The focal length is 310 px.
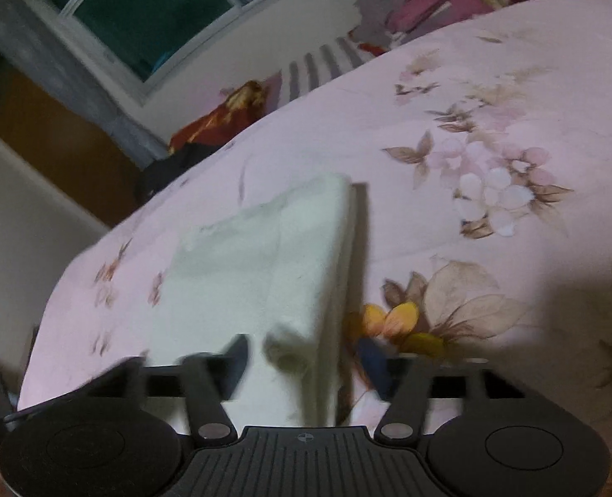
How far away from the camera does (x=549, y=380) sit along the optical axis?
110 mm

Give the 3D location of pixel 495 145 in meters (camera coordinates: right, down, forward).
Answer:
(0.149, -0.084, 0.203)

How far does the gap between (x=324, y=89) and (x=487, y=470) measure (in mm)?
457

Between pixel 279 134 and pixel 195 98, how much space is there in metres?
1.695

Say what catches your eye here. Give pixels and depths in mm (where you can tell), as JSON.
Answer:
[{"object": "window", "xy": [138, 28]}, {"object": "cloth", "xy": [256, 262], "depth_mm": 232}]

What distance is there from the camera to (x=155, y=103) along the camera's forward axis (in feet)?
5.607

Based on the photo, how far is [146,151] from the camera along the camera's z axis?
5.965 feet

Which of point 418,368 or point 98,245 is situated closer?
point 418,368

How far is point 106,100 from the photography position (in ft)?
5.083

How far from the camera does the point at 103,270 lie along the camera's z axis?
522 mm

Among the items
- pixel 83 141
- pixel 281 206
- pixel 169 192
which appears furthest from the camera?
pixel 83 141

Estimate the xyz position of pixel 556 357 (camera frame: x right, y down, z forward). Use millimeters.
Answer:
(129, 53, 113)

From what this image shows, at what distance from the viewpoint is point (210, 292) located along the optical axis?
0.239 m

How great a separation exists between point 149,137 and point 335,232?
2.090 meters

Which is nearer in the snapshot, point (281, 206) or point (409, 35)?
point (281, 206)

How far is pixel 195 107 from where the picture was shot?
5.793 ft

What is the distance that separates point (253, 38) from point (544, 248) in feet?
6.127

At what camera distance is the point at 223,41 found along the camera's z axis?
148.4 centimetres
